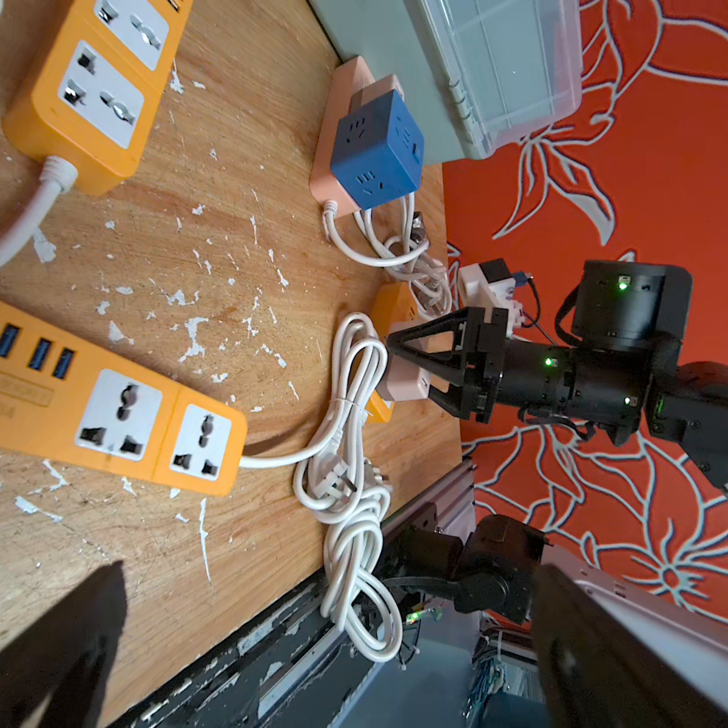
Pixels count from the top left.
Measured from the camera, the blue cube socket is 328 millimetres away.
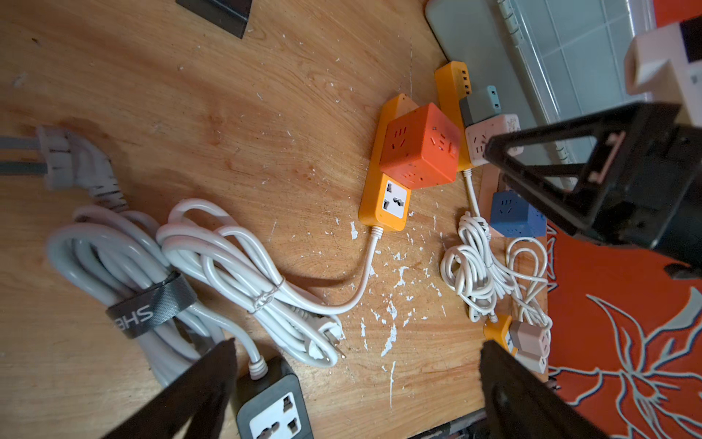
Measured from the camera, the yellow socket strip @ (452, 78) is 372 millimetres away.
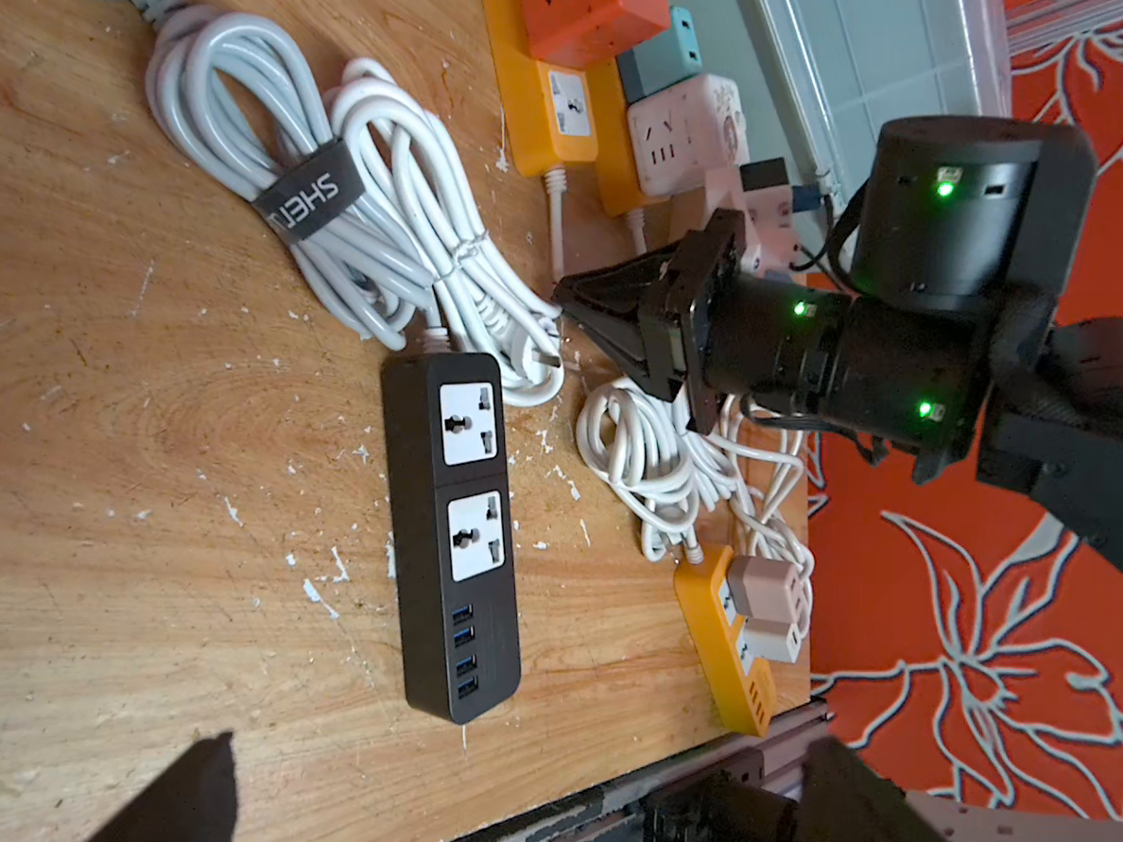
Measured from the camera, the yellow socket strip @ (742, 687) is 492 millimetres away.
